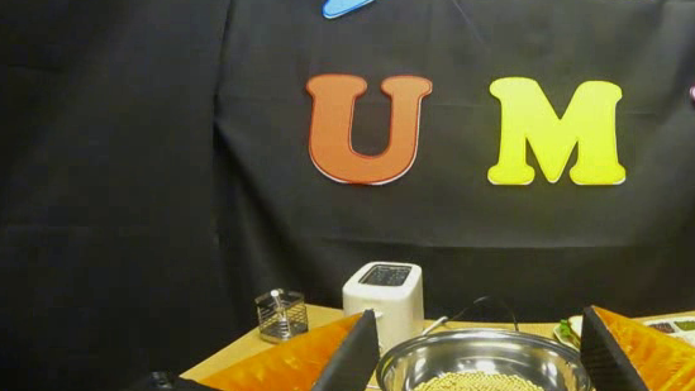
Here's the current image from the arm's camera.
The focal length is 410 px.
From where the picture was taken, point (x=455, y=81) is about 91.2 cm away.
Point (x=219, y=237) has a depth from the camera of 103.8 cm.
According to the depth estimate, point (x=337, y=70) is 99.9 cm from the camera.
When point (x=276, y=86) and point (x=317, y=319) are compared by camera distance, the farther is point (x=276, y=86).
